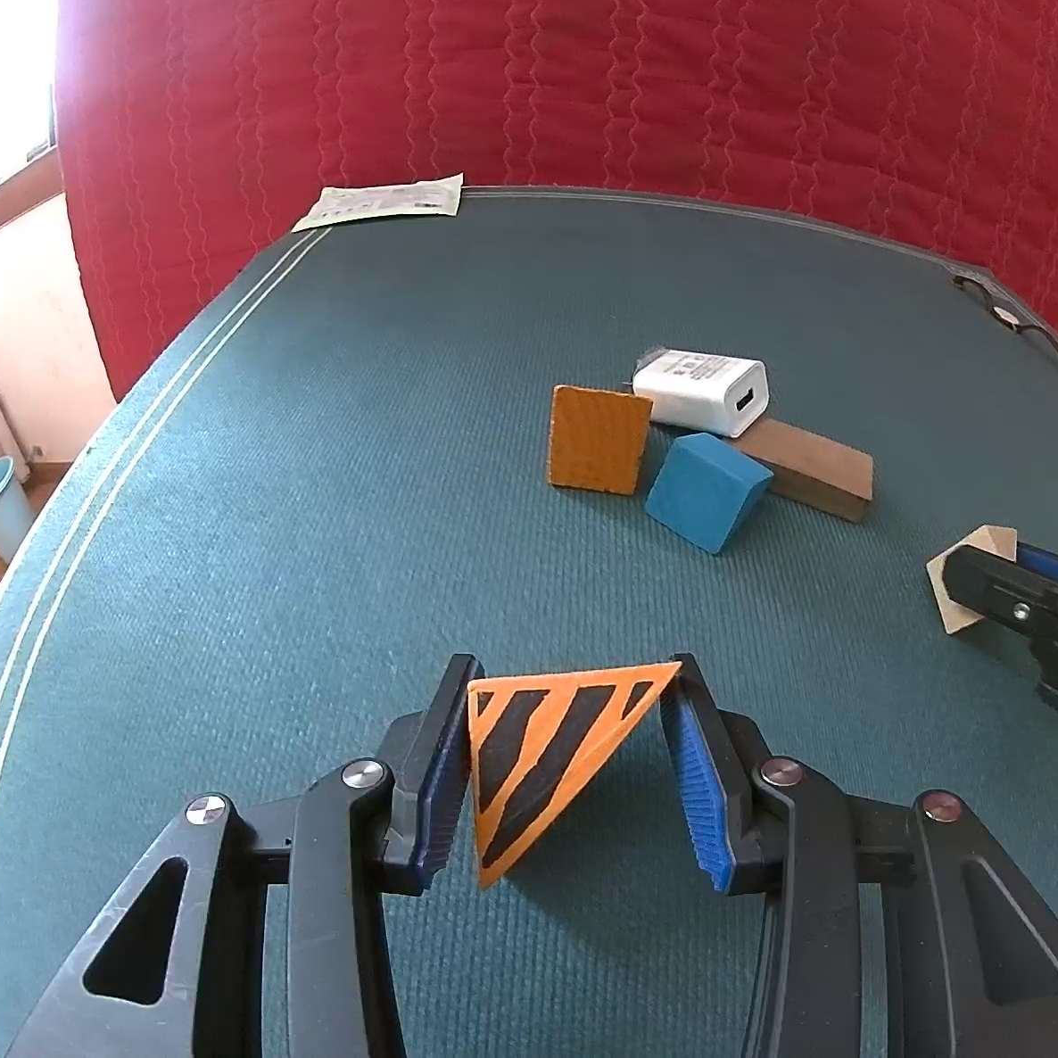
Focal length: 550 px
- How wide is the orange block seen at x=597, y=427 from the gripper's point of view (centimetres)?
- The estimated width of the orange block seen at x=597, y=427 is 3.0 cm.
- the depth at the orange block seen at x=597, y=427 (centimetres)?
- The distance from the camera to the orange block seen at x=597, y=427 is 16.6 cm.
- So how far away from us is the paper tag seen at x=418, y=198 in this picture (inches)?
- The camera sees the paper tag seen at x=418, y=198 at a depth of 16.1 in.
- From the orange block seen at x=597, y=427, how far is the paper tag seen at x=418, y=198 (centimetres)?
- The direct distance between the orange block seen at x=597, y=427 and the paper tag seen at x=418, y=198 works out to 38.4 cm.
